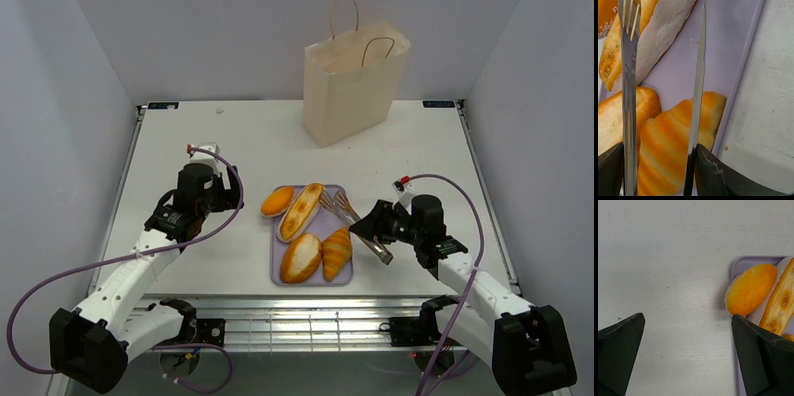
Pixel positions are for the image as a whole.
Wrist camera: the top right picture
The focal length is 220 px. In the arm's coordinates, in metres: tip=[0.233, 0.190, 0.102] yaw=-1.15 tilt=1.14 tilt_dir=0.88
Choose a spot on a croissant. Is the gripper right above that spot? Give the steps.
Croissant: at (668, 154)
Going straight down, the gripper lands at: (726, 145)
Error right in the image ≈ -0.031 m
Error up in the image ≈ -0.008 m
Image right, in the arm's axes = (cos(yaw), sin(yaw)) = (cos(-1.15), sin(-1.15)) = (0.408, -0.913)
Image up, in the arm's axes = (-sin(yaw), cos(yaw)) = (0.913, 0.408)
Move = error right × image right + error up × image up = -0.031 × (0.408, -0.913) + (-0.008) × (0.913, 0.408) = (-0.020, 0.025) m
New position = tip + move = (0.233, 0.190) + (-0.020, 0.025) = (0.213, 0.215) m
Distance to move = √((-0.020)² + 0.025²) = 0.032 m
Lined up (within 0.02 m)? 0.032 ≥ 0.02, so no
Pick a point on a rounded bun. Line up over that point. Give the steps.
Rounded bun: at (615, 126)
Going straight down, the gripper lands at: (726, 145)
Error right in the image ≈ -0.107 m
Error up in the image ≈ 0.020 m
Image right, in the arm's axes = (cos(yaw), sin(yaw)) = (cos(-1.15), sin(-1.15)) = (0.408, -0.913)
Image up, in the arm's axes = (-sin(yaw), cos(yaw)) = (0.913, 0.408)
Move = error right × image right + error up × image up = -0.107 × (0.408, -0.913) + 0.020 × (0.913, 0.408) = (-0.025, 0.106) m
New position = tip + move = (0.233, 0.190) + (-0.025, 0.106) = (0.208, 0.296) m
Distance to move = √((-0.025)² + 0.106²) = 0.109 m
Already lined up (within 0.02 m)? 0.109 ≥ 0.02, so no
